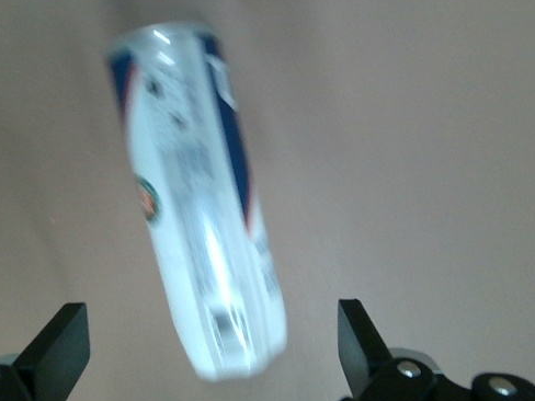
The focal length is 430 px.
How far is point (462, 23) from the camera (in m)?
0.316
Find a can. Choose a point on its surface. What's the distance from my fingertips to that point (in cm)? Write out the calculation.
Where the fingertips would meet: at (213, 307), depth ≈ 16.4 cm
Can: at (201, 206), depth ≈ 23.0 cm
Ahead = object depth − fingertip depth = 23.0 − 16.4 = 6.6 cm
Right of the fingertips ≈ -1.1 cm
Down from the fingertips ≈ -3.1 cm
Straight-line distance = √(ahead² + right² + down²) = √(6.6² + (-1.1)² + (-3.1)²) = 7.4 cm
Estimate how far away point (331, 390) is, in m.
0.328
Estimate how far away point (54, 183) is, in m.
0.321
